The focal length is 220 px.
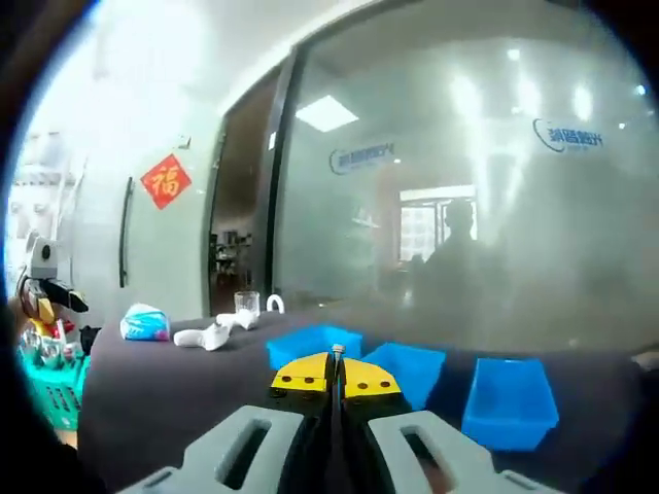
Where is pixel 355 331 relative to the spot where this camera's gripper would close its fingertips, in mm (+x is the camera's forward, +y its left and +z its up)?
(461, -29, -167)

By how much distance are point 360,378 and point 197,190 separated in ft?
5.870

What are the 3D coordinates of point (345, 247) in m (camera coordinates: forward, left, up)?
(0.662, -0.012, 0.018)

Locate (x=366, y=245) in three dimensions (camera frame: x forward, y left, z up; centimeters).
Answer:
(61.9, -7.0, 2.3)

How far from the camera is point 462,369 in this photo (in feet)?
1.079

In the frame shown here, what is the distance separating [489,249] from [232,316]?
69.4cm

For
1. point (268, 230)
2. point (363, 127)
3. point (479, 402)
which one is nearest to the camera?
point (479, 402)

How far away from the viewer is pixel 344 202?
66.6 centimetres

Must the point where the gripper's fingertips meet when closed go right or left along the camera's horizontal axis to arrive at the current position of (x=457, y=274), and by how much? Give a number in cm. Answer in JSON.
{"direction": "right", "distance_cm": 26.3}

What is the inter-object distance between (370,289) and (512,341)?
415mm

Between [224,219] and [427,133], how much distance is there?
141.3 centimetres

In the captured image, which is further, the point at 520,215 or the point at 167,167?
the point at 167,167

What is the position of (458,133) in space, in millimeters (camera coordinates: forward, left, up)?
(443, -304, 312)

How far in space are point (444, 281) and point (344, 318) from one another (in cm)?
32.9

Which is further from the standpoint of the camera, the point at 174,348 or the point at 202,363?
the point at 174,348

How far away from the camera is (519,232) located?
36.7 cm

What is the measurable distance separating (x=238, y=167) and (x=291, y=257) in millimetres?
925

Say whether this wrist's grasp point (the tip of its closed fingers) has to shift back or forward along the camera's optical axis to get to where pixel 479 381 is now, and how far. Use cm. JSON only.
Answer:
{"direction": "forward", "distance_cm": 12.0}

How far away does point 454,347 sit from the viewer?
452mm

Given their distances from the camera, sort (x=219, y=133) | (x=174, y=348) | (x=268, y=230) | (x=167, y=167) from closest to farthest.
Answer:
(x=174, y=348)
(x=268, y=230)
(x=167, y=167)
(x=219, y=133)

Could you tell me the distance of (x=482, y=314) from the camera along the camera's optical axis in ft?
1.375

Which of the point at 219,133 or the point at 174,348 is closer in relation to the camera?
the point at 174,348

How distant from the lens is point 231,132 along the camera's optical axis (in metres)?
1.411

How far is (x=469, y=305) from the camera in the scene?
1.449 feet

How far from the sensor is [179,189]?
49.64 inches

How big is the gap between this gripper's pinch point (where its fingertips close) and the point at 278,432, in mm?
88

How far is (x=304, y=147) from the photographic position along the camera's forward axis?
2.600 feet
